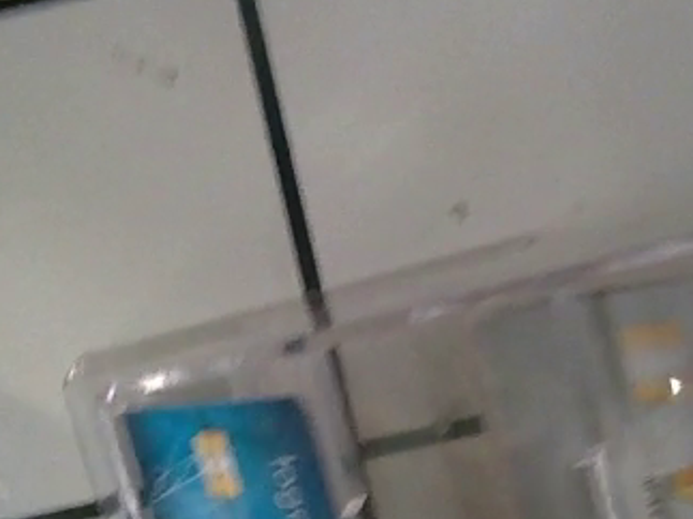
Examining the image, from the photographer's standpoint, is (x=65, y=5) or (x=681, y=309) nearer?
(x=681, y=309)

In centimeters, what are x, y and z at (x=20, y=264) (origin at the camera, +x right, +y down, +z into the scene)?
(-6.3, 0.1, 16.3)

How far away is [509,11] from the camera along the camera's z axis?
0.546 ft

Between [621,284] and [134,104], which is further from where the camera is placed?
[134,104]

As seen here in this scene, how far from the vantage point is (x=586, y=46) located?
0.167 meters

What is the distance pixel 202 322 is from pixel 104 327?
0.76 inches

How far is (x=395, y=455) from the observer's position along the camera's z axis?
0.165 meters

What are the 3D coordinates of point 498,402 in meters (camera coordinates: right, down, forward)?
(0.024, 0.022, 0.132)

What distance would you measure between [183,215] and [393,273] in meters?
0.042

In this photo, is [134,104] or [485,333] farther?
[134,104]

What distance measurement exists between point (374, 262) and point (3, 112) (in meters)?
0.077

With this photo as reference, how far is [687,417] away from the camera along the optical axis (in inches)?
4.49

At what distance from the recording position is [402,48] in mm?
166

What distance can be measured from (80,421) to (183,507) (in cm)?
3.7

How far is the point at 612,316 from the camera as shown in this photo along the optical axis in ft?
0.385

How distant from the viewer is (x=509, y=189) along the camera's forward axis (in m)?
0.167

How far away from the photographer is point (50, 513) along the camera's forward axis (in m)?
0.164

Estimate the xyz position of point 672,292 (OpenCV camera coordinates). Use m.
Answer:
(0.043, 0.004, 0.112)

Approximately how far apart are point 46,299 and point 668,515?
0.117m

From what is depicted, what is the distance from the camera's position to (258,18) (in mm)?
165

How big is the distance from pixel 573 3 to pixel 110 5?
0.291ft
